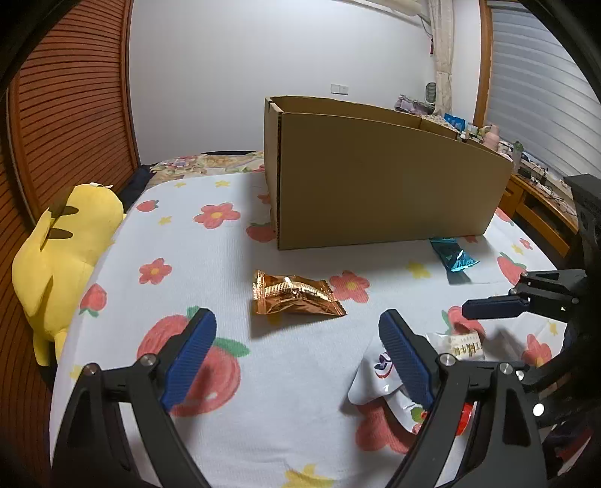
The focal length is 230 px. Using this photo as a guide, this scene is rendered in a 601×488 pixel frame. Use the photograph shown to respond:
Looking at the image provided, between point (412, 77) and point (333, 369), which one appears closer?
point (333, 369)

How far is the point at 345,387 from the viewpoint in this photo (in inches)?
4.75

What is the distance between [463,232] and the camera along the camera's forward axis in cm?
25.2

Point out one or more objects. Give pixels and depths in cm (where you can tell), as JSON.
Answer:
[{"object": "wooden slatted wall", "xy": [67, 112]}, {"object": "yellow plush toy", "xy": [63, 244]}, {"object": "bar", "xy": [464, 344], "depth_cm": 12.2}, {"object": "gold packet", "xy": [297, 294], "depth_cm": 15.1}, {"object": "open cardboard box", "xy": [375, 188], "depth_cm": 18.4}, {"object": "flowered bedsheet", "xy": [233, 375], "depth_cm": 12.2}]

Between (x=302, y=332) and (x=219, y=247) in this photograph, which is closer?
(x=302, y=332)

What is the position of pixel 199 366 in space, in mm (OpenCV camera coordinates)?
(-45, 53, 87)

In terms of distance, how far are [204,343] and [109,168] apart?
3.171 ft

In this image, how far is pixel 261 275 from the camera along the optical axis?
0.16 m

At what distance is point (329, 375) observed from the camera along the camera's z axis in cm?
12.7

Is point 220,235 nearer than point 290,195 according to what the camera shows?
No

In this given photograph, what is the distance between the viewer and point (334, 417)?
10.5cm

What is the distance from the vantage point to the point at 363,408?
109 mm

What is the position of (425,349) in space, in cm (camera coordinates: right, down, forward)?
(5.0, 4.0, 7.5)

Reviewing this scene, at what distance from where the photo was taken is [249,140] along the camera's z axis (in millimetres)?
1872

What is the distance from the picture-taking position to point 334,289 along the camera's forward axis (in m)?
0.18

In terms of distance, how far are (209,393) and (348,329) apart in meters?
0.10

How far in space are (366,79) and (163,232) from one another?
225.8cm

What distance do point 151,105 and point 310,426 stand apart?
2.25 m
